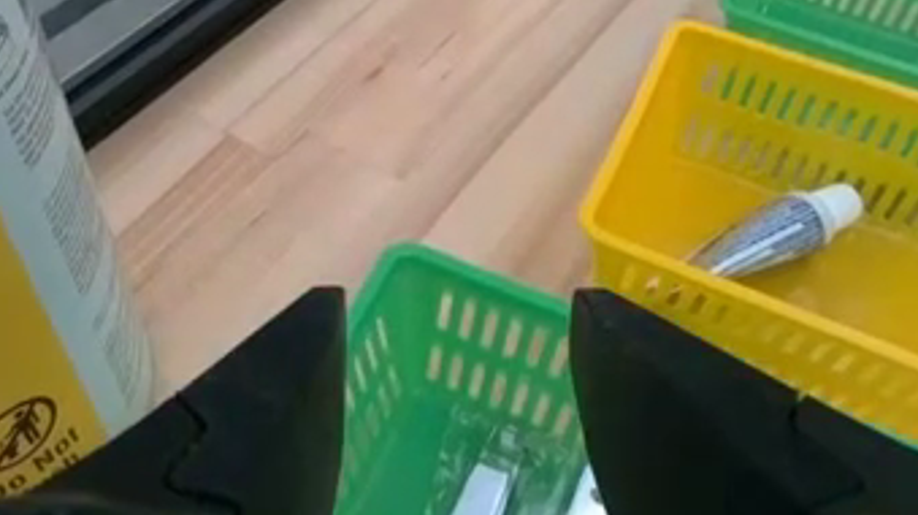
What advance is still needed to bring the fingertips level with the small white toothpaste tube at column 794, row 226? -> 17.7 centimetres.
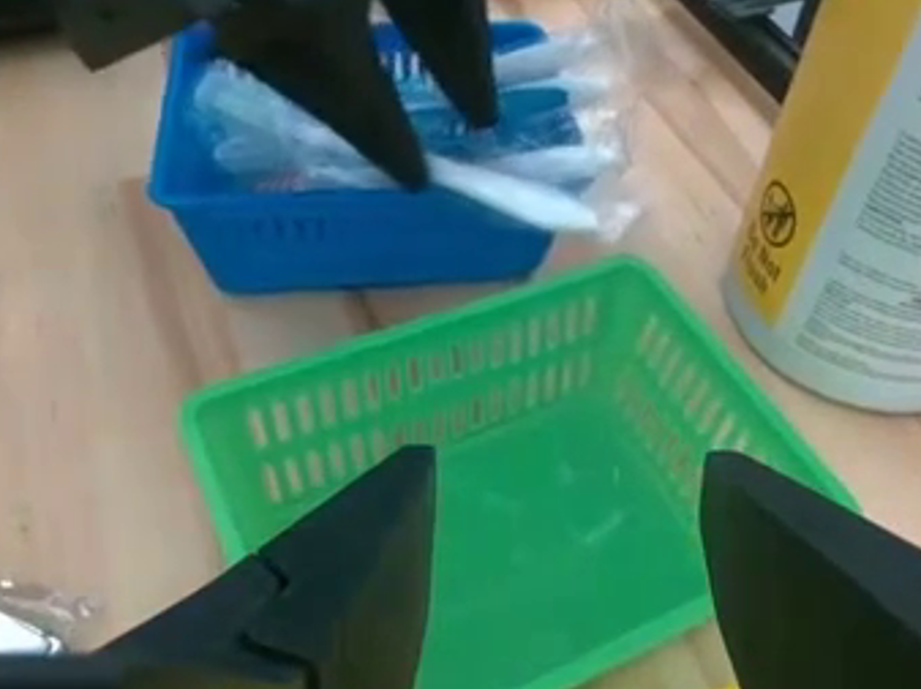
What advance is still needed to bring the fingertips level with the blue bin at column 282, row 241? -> 20.9 centimetres.
